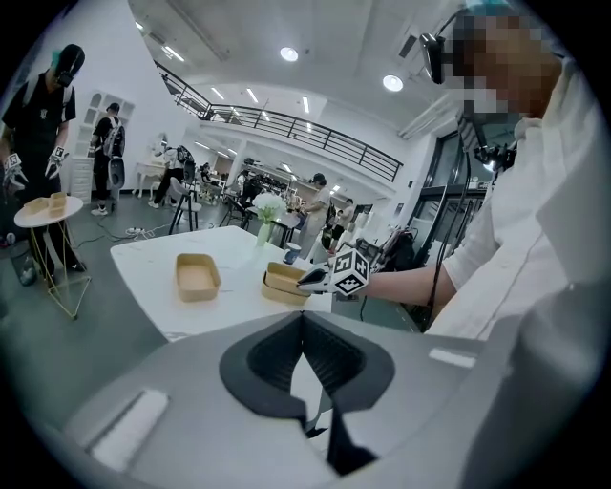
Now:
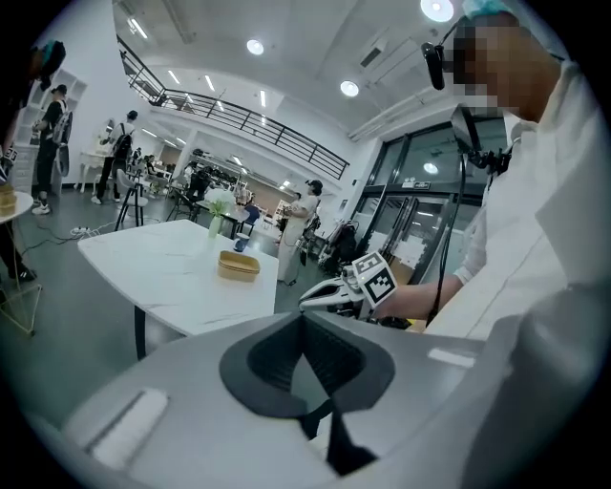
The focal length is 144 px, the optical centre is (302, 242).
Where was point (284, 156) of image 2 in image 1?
[333, 160]
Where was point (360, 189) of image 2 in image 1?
[417, 192]
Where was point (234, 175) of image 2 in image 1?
[284, 181]
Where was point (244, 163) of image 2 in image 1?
[294, 170]
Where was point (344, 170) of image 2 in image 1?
[397, 171]
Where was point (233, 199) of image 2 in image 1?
[283, 205]
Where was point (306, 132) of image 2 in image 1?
[354, 133]
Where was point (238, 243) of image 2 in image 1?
[288, 254]
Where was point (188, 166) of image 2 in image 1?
[240, 175]
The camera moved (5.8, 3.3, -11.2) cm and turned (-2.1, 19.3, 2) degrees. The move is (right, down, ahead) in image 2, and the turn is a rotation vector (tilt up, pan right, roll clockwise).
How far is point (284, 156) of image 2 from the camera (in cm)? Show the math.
In image 1: (333, 160)
Lens distortion: too large to triangulate
Depth by eye: about 398.1 cm
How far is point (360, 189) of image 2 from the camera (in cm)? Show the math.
In image 1: (417, 192)
Lens distortion: too large to triangulate
Depth by eye: about 387.9 cm
